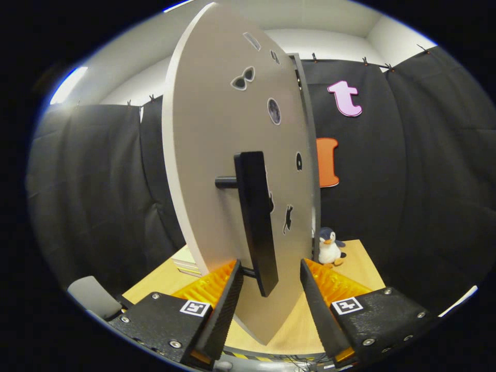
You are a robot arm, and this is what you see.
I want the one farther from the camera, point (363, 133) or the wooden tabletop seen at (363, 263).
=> Point (363, 133).
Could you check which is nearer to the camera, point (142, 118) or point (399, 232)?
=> Point (399, 232).
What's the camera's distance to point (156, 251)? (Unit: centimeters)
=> 111.0cm.
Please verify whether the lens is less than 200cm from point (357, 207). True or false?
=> True.
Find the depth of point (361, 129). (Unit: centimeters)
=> 68.6cm.
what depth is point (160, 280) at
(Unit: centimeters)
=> 63.4cm.
